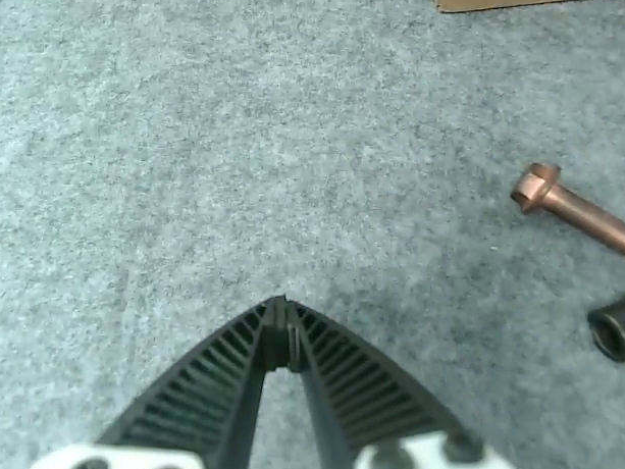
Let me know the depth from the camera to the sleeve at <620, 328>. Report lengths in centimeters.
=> roughly 14.3 cm
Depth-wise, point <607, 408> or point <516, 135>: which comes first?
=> point <607, 408>
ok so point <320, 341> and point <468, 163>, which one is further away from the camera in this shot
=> point <468, 163>
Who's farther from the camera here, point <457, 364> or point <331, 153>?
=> point <331, 153>
